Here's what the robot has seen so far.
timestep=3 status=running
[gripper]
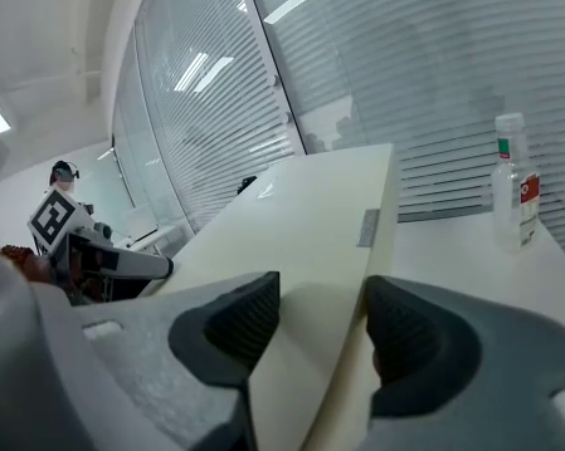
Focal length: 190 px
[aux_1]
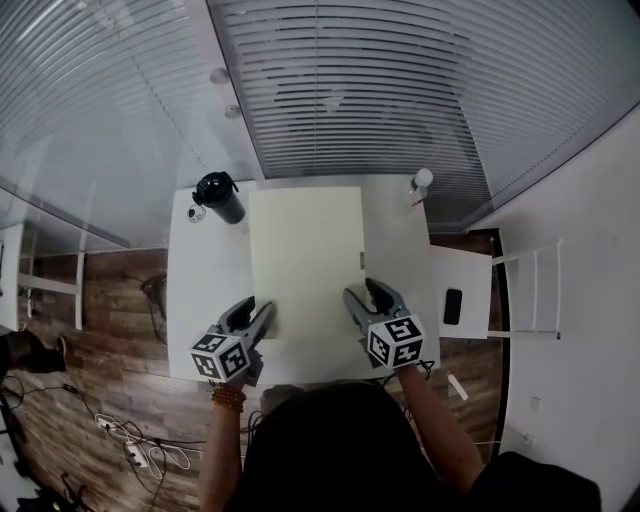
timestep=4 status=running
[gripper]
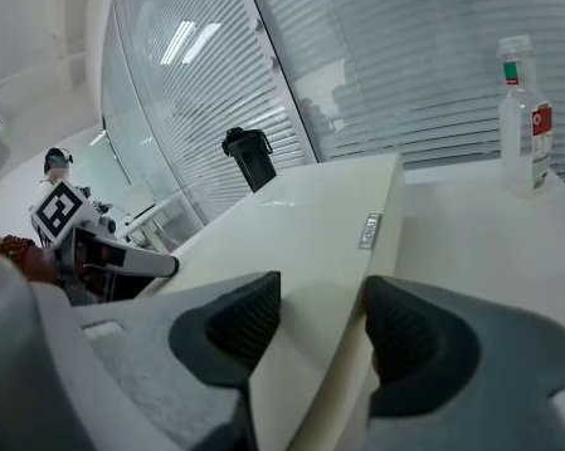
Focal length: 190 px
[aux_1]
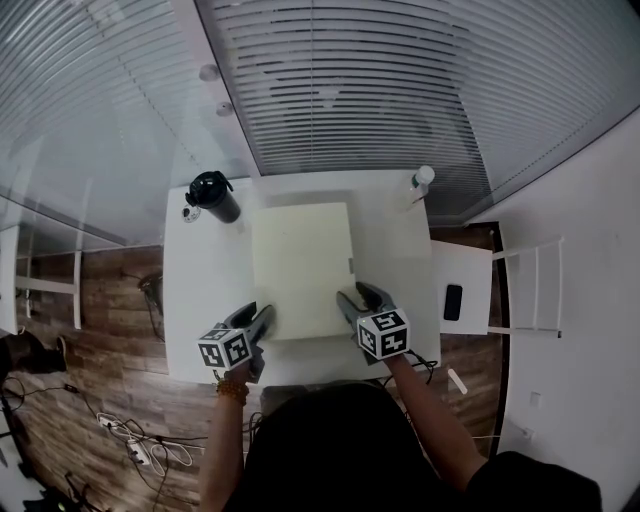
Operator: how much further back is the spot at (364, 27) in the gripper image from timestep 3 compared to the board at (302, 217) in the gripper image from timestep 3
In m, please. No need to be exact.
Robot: 0.10 m
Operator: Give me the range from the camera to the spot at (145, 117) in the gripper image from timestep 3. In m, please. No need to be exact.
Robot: 1.15 m
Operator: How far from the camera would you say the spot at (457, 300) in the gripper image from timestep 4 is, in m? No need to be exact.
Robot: 0.06 m
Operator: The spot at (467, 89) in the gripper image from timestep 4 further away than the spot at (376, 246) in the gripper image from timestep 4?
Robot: Yes
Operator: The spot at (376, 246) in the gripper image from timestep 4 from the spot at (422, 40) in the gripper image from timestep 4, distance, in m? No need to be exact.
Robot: 0.38 m
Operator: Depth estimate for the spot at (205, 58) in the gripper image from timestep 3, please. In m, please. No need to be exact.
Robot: 0.55 m
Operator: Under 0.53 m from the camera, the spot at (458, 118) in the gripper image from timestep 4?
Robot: Yes
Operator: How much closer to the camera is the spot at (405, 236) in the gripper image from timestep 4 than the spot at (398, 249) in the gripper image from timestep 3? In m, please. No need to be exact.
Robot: 0.12 m
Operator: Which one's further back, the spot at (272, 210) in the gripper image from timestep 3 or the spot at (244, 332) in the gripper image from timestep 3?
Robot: The spot at (272, 210) in the gripper image from timestep 3
